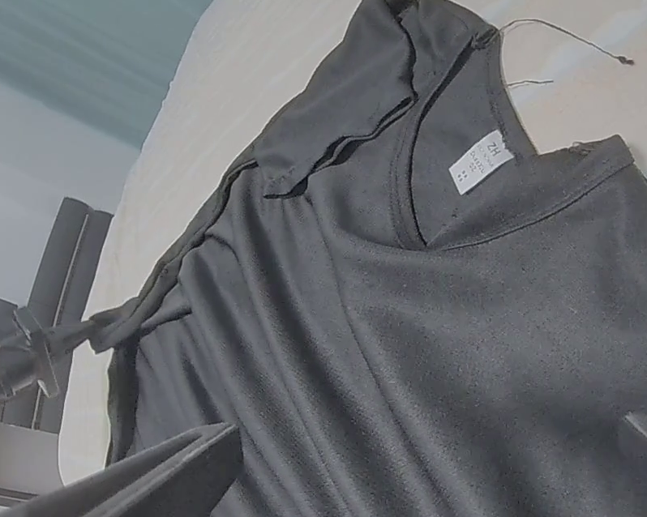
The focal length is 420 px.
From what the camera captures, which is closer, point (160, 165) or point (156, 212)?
point (156, 212)

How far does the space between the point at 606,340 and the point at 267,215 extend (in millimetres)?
270

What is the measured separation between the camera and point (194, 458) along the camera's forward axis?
86mm

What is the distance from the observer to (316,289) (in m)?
0.262

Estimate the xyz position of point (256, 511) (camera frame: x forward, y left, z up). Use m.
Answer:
(0.245, 0.046, -0.155)

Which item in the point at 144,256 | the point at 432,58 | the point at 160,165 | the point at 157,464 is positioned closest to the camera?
the point at 157,464

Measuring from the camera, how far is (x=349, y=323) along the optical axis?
22.1 centimetres

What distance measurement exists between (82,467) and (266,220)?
57.9 centimetres

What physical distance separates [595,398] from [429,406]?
0.070 meters

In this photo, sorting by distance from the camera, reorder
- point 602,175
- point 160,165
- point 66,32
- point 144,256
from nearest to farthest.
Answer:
point 602,175 < point 144,256 < point 160,165 < point 66,32

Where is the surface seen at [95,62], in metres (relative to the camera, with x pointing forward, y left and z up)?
(1.942, 1.204, 0.950)

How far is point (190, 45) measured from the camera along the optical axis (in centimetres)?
122.5

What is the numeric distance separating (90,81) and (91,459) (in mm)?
2111

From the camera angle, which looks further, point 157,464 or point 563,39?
point 563,39

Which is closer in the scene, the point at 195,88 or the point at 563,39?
the point at 563,39

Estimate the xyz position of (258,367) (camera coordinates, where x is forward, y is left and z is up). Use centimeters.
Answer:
(29.0, 4.5, -7.4)

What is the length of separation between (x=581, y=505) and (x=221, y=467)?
0.111m

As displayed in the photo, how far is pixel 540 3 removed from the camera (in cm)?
18.6

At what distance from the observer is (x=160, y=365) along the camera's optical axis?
1.400 ft

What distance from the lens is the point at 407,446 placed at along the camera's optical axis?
17.8cm

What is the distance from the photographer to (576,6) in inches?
6.57

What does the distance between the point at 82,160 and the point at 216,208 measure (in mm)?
2375

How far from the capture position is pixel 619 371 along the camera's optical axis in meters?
0.114
